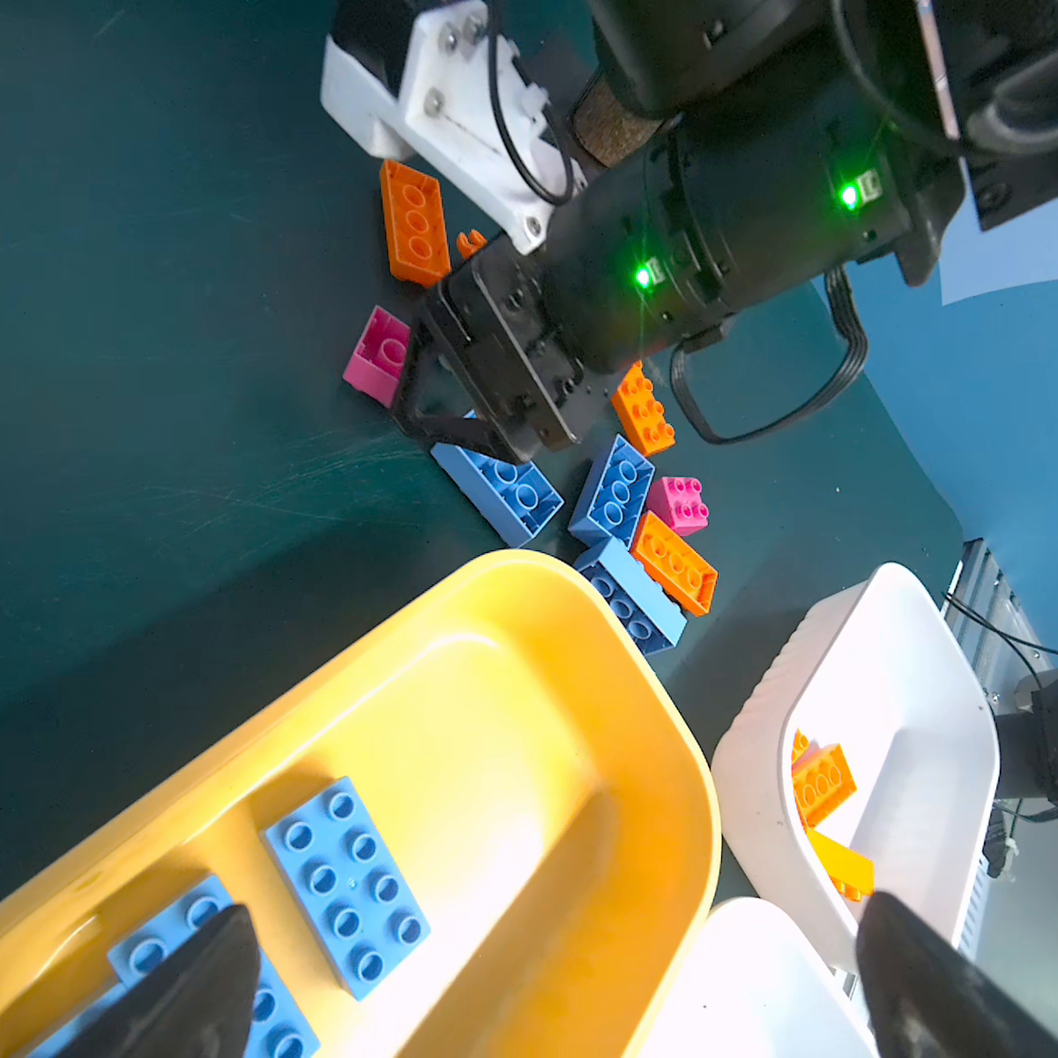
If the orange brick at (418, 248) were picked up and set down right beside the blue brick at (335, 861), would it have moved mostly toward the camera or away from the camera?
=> toward the camera
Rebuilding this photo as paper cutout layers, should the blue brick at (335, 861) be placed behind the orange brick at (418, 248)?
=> no
